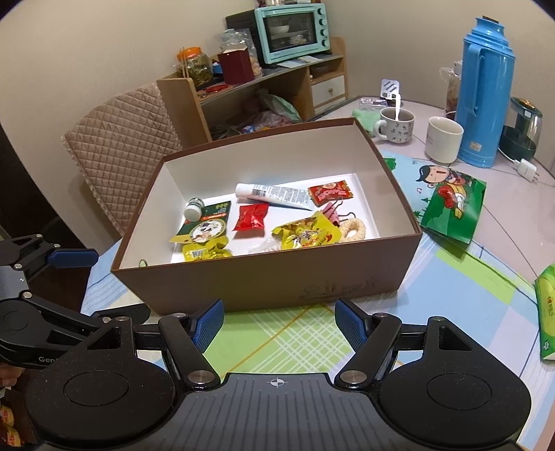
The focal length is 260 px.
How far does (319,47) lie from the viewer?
1.071 metres

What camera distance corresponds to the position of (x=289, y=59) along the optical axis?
1.027 metres

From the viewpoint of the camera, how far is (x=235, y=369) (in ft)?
0.919

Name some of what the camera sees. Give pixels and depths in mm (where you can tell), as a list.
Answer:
- blue flask (484,93)
- white tube (273,194): 432 mm
- green tissue pack (546,312)
- little white bottle (194,209): 432 mm
- larger yellow pouch (307,234): 344 mm
- green cartoon bag (454,205): 305 mm

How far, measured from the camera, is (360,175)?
16.52 inches

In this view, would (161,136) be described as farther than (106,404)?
Yes

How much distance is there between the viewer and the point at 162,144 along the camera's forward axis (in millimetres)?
939

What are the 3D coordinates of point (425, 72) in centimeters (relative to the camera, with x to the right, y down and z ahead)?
(70.2, -79.4, 88.6)

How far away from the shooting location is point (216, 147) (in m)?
0.406

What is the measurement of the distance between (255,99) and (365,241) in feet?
4.449

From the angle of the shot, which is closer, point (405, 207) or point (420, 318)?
point (405, 207)

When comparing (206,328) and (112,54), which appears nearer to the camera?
(206,328)

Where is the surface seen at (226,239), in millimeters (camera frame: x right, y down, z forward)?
(-73, -1, 373)

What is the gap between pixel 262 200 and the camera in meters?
0.439

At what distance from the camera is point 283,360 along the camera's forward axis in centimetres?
28.1

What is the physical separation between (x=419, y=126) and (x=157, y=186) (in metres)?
0.664

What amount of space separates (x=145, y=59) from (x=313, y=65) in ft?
2.733

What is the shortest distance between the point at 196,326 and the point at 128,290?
0.363 metres
